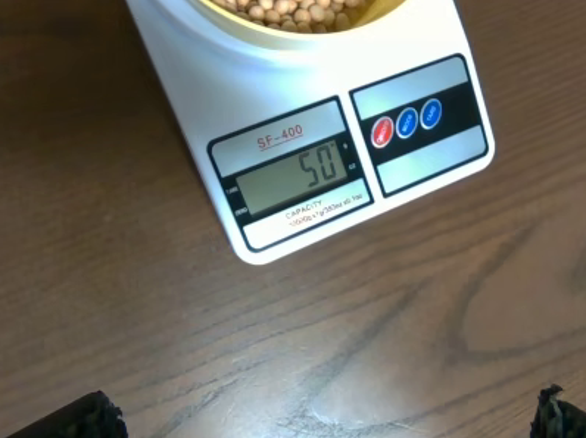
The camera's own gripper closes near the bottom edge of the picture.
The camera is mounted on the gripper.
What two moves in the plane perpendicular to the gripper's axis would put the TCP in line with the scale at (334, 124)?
right by 2 millimeters, then up by 29 millimeters
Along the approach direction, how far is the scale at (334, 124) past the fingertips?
164 millimeters
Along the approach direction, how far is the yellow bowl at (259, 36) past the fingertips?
130 millimeters
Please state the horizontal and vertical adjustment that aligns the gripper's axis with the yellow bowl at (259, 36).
left by 27 millimeters, then up by 69 millimeters
